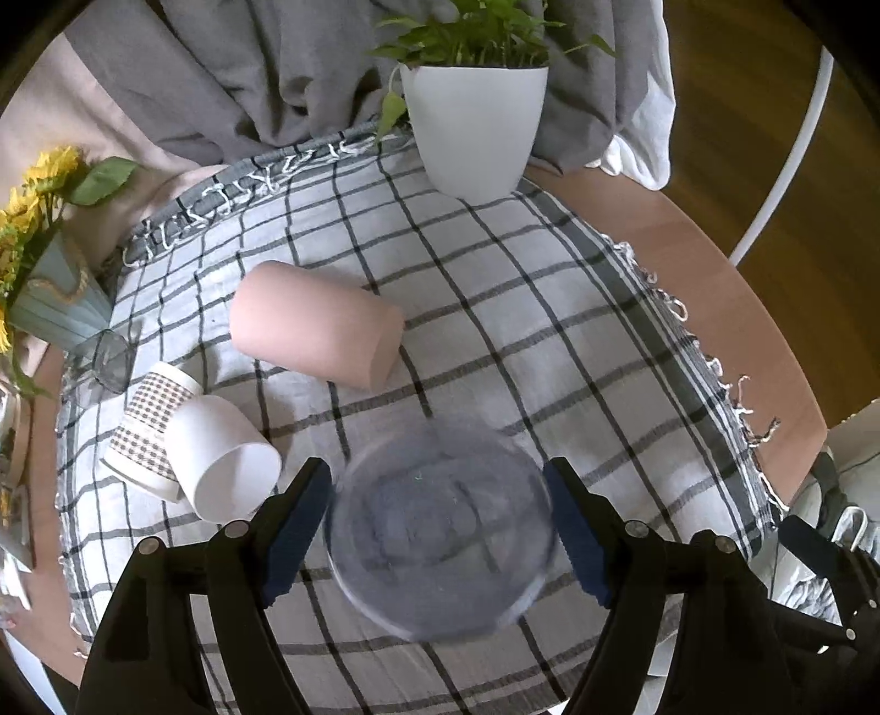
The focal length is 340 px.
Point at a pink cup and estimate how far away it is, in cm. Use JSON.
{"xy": [291, 319], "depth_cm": 19.0}
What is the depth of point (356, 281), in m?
0.279
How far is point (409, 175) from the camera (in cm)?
35.2
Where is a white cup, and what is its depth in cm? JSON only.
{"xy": [224, 465], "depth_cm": 15.8}
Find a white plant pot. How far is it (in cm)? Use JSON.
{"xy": [474, 120], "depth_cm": 23.0}
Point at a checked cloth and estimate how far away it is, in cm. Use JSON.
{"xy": [539, 331], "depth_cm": 24.6}
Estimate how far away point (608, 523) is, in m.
0.070
